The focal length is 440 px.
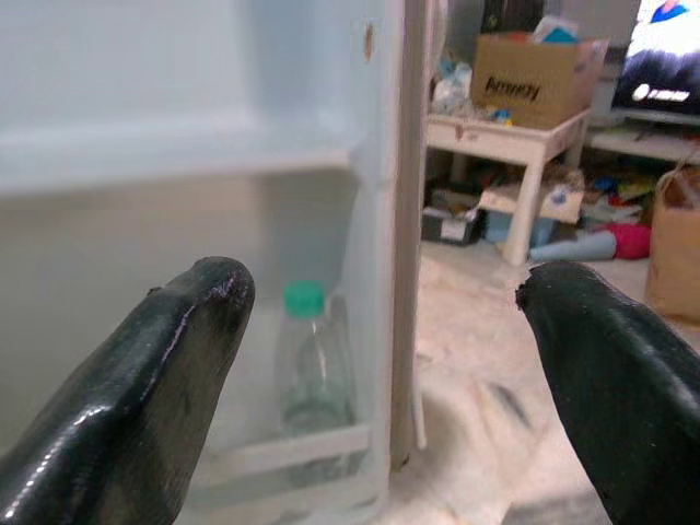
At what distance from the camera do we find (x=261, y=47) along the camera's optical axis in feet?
0.843

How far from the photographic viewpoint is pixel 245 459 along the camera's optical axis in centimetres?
34.5

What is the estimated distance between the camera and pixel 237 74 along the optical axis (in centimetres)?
26.1

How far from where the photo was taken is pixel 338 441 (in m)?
0.350

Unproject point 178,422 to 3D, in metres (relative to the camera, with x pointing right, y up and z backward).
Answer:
(-0.026, -0.026, -0.068)

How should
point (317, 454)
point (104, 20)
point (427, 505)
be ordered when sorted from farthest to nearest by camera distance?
point (427, 505) → point (317, 454) → point (104, 20)

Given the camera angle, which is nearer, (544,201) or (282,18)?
(282,18)

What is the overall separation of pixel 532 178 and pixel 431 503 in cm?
88.4

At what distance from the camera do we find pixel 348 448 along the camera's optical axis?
13.90 inches

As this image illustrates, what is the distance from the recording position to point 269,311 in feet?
1.151

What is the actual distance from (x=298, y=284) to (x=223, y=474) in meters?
0.162

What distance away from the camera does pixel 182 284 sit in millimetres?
79

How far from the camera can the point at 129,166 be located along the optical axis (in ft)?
0.767

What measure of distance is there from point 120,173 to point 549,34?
1470mm

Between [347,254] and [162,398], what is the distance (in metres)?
0.251

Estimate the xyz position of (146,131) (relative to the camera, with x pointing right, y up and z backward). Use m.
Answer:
(-0.118, 0.072, -0.256)

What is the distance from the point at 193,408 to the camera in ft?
0.238

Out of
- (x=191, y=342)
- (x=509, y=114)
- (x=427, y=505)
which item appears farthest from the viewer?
(x=509, y=114)

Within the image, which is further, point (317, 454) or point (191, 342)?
point (317, 454)

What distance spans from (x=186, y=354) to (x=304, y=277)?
262mm

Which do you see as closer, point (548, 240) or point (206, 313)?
point (206, 313)

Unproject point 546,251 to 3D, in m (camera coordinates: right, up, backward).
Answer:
(0.598, 0.015, -1.353)

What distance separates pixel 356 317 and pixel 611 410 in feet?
0.835
